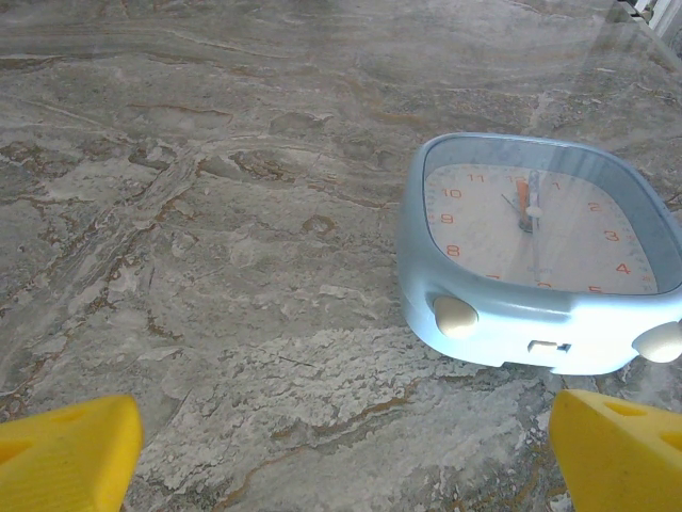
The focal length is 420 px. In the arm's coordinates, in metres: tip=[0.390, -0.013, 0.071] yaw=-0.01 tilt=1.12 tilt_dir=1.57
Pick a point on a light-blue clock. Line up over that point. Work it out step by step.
Light-blue clock: pixel (538, 251)
Where the gripper would land: (348, 468)
Error right in the picture ~ 0.064 m
Error up in the picture ~ 0.056 m
Picture right, in the arm's axes = (cos(yaw), sin(yaw)) = (cos(-0.01), sin(-0.01)) = (1.000, -0.010)
Picture up, in the arm's axes = (-sin(yaw), cos(yaw)) = (0.010, 1.000)
Move = error right * picture right + error up * picture up = 0.064 * (1.000, -0.010) + 0.056 * (0.010, 1.000) = (0.065, 0.055) m
Goal = tip + move = (0.390, -0.013) + (0.065, 0.055) = (0.455, 0.042) m
Distance to move = sqrt(0.065**2 + 0.055**2) = 0.085 m
Lined up before the move (within 0.02 m)? 0.085 >= 0.02, so no
